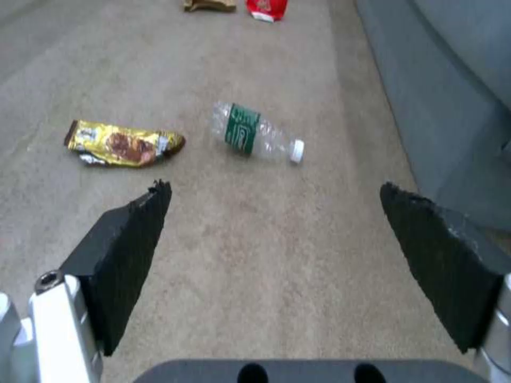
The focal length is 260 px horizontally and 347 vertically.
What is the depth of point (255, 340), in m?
0.318
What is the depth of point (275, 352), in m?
0.313
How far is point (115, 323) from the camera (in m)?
0.076
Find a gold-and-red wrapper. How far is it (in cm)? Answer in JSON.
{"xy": [125, 144], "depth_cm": 48.1}
